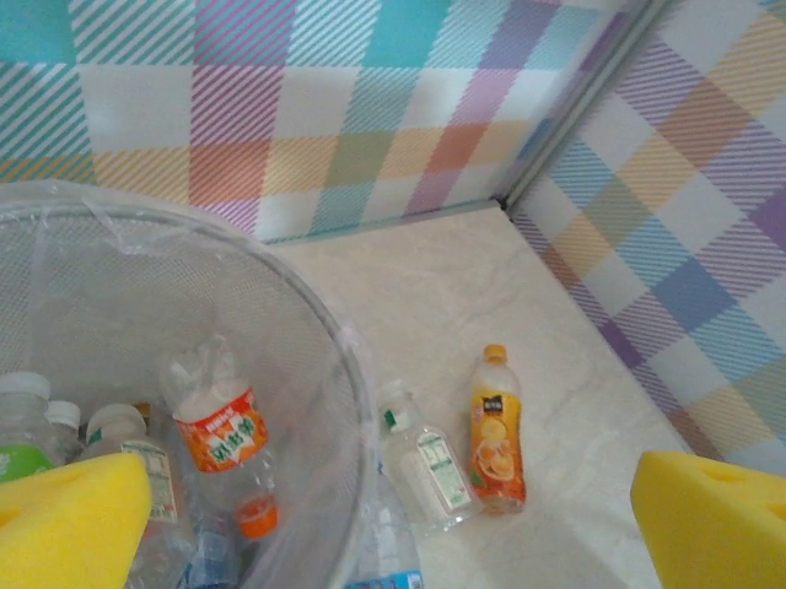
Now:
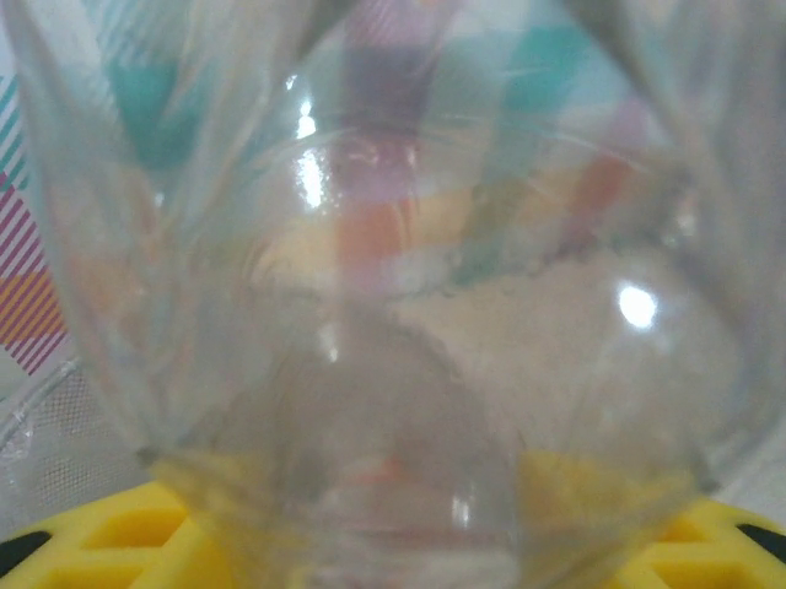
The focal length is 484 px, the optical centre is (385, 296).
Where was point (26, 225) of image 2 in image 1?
out of view
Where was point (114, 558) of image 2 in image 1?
on the gripper
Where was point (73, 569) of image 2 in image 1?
on the gripper
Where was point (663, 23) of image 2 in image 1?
out of view
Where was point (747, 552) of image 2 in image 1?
on the gripper
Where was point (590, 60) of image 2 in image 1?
[450, 21]
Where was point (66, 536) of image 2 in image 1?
on the gripper
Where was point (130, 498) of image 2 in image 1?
on the gripper
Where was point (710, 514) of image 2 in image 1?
on the gripper
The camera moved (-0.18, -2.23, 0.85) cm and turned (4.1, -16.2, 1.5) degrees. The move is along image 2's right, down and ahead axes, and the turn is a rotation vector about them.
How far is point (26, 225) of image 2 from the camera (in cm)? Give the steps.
Same point in image 1: out of view, so can't triangulate
Estimated depth ≈ 39.7 cm
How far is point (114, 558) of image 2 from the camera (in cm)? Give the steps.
Same point in image 1: it moves with the camera, so can't triangulate
Estimated depth ≈ 5.7 cm
